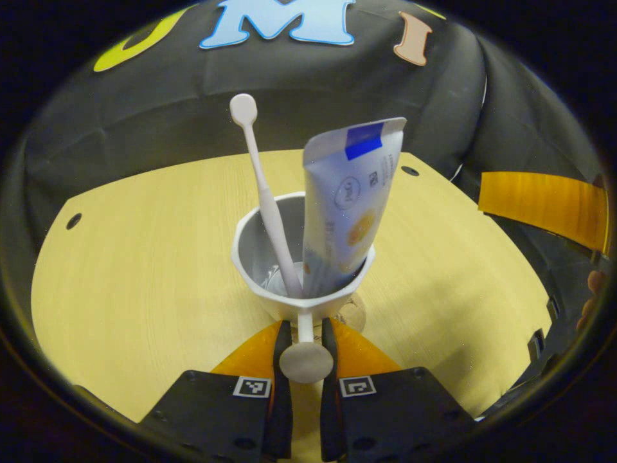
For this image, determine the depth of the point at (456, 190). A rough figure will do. about 47 cm
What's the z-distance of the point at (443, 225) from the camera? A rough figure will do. about 34 cm
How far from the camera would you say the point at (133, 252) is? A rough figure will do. about 22 cm
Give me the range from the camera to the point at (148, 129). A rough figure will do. about 33 cm
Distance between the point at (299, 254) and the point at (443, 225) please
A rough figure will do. about 32 cm
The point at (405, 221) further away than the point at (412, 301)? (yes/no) yes
